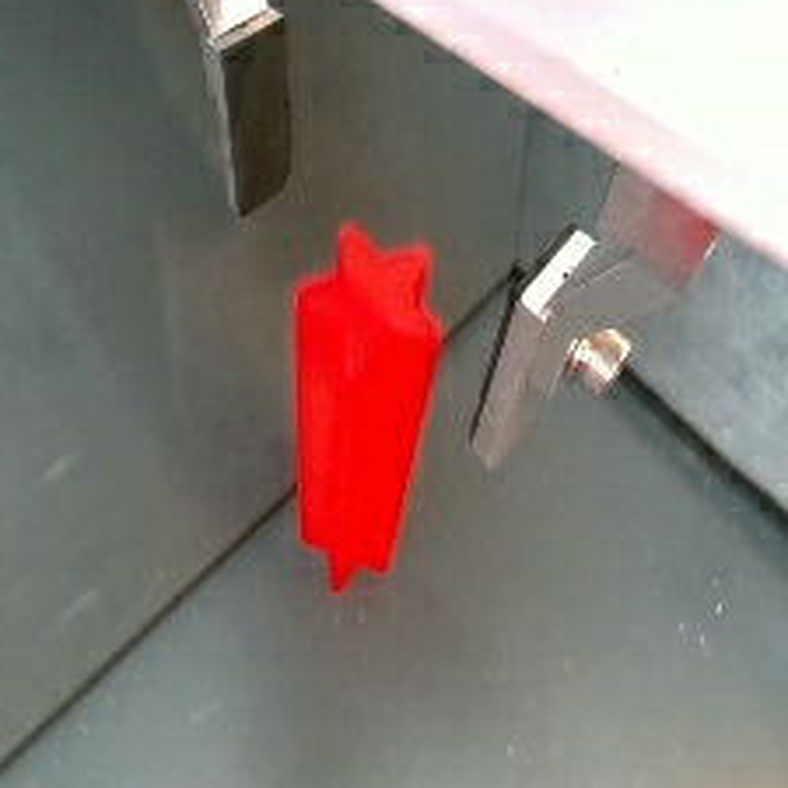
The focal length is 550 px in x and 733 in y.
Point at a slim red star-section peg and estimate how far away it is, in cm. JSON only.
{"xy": [365, 334], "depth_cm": 12.4}
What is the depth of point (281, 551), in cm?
20.9
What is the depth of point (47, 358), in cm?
16.4
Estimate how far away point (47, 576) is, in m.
0.169
